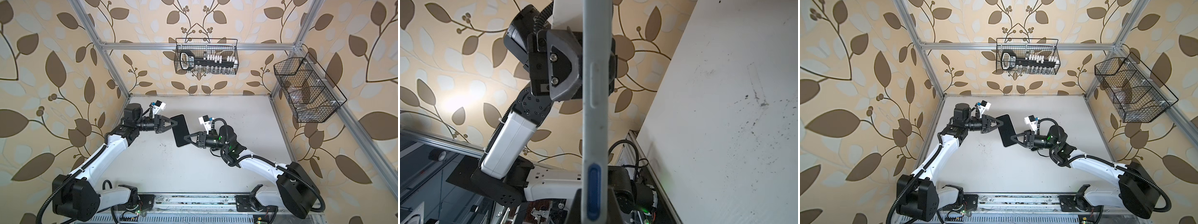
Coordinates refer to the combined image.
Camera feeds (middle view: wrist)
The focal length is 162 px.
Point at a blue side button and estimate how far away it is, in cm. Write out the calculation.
Position in the image: (593, 188)
Edge pixels: (593, 220), (594, 163)
Apparent size = sqrt((594 - 593)^2 + (220 - 163)^2) = 57 px
Actual size ≈ 2.3 cm
Distance = focal length * actual size / apparent size = 162 * 2.3 / 57 = 6.5 cm
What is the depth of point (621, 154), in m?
0.723
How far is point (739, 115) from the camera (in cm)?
28.6
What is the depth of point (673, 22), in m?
0.598
